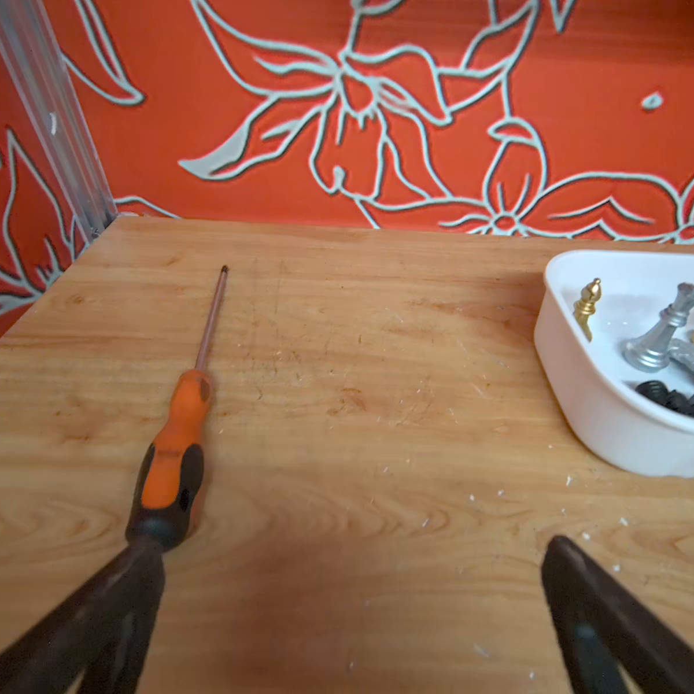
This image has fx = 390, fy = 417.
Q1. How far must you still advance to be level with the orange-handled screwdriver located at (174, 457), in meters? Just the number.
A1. 0.098

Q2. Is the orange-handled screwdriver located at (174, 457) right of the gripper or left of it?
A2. left

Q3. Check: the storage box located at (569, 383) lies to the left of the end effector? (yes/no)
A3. No.

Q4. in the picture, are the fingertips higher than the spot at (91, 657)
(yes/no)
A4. Yes.

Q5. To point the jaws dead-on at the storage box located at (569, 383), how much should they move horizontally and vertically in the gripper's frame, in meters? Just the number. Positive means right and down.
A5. 0.144, 0.053

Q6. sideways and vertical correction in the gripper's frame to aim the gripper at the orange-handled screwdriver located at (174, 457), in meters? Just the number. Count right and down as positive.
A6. -0.095, 0.062

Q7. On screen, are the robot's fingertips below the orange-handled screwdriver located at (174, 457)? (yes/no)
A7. Yes.

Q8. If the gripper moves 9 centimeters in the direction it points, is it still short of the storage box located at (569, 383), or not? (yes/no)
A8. Yes.

